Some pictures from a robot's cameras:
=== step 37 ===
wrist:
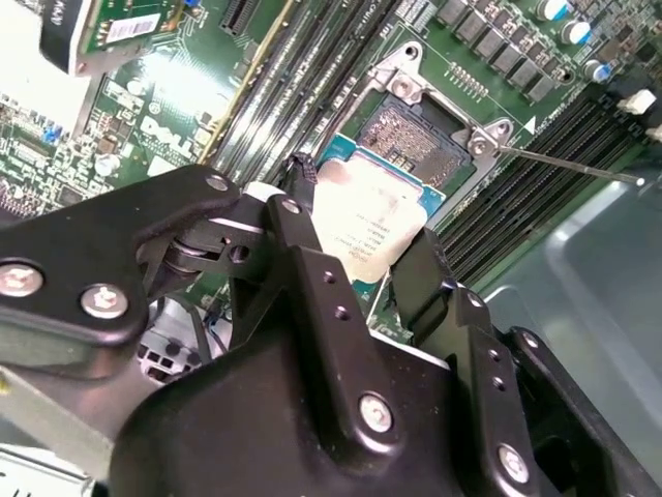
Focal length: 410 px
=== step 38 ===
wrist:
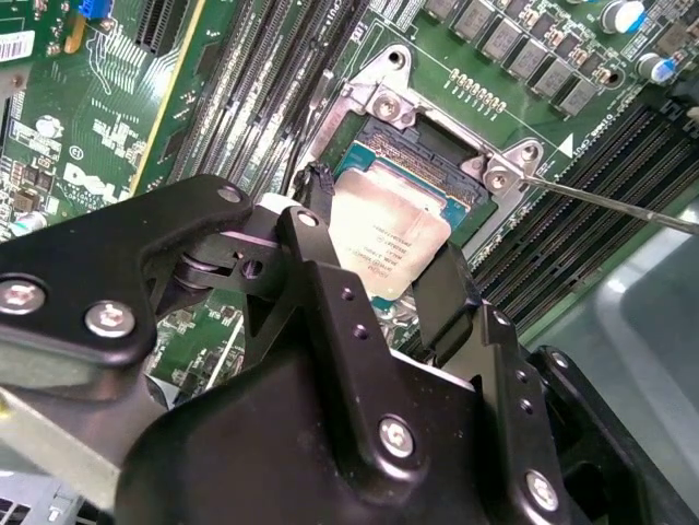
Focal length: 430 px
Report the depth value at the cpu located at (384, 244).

15.3cm

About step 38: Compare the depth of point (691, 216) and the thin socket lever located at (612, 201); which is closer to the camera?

the thin socket lever located at (612, 201)

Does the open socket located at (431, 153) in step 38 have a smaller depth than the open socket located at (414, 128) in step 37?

yep

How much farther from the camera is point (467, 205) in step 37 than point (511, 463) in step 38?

14.0cm

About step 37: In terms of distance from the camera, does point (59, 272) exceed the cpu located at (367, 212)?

nope

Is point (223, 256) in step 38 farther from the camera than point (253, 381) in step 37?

yep

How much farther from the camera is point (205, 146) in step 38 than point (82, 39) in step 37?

3.8cm

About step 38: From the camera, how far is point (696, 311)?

14.1cm

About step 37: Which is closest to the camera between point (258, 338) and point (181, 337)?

point (258, 338)

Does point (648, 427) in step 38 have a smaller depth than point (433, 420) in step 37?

nope

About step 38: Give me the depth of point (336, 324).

7.9cm

